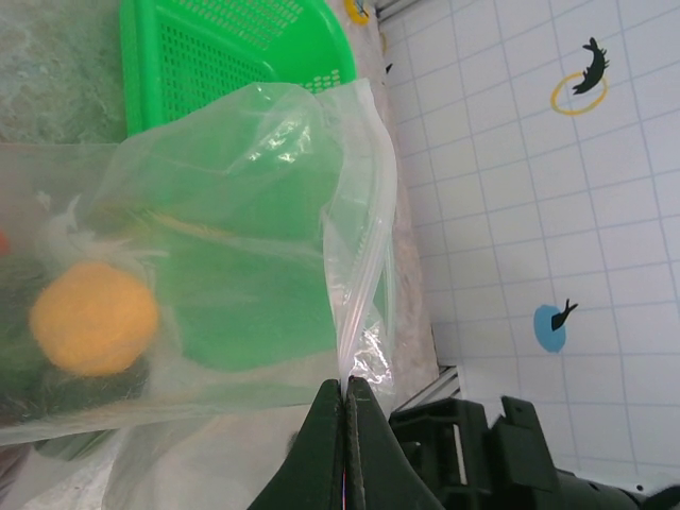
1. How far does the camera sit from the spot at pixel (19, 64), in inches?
In camera coordinates, the spot at pixel (19, 64) has a depth of 12 in.
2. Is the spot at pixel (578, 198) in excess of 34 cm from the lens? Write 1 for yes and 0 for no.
1
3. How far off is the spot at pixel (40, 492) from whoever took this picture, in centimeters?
The z-distance from the camera to the spot at pixel (40, 492) is 27 cm.
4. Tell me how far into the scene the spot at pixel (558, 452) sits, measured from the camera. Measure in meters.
The depth of the spot at pixel (558, 452) is 0.73 m.
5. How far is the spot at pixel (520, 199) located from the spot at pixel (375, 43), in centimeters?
The segment joining the spot at pixel (520, 199) and the spot at pixel (375, 43) has a length of 39 cm.
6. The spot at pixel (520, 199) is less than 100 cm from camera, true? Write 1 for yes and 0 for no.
1
